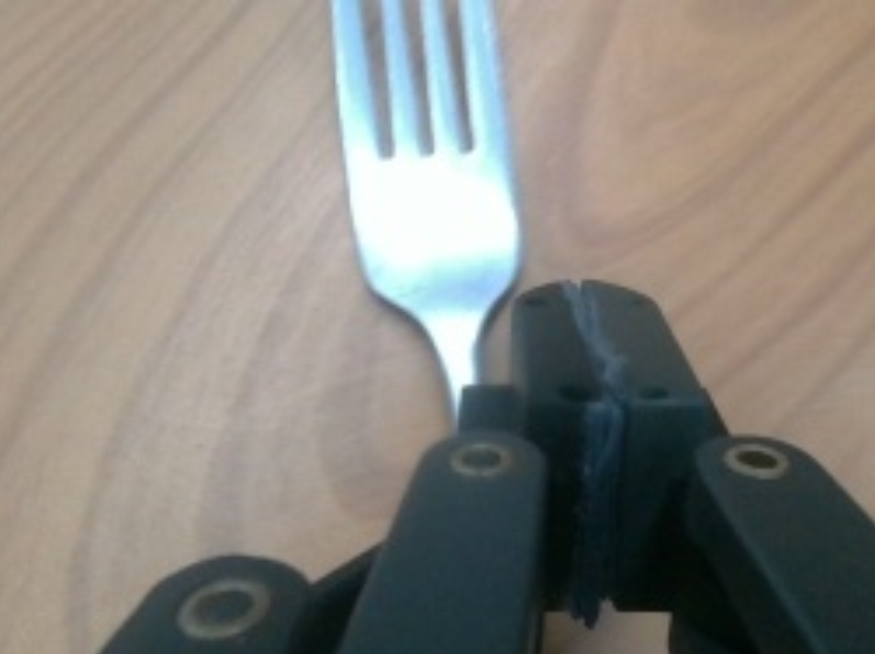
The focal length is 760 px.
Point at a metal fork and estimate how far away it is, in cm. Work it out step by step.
Pixel: (435, 218)
Edges: (354, 212), (511, 194)
Apparent span = √((511 − 354)² + (212 − 194)²) = 158 px
Actual span ≈ 2.3 cm
Depth = focal length × actual span ÷ apparent span = 760 × 2.3 ÷ 158 = 11.1 cm
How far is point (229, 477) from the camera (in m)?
0.106
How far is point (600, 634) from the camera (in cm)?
11.2
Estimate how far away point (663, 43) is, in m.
0.120
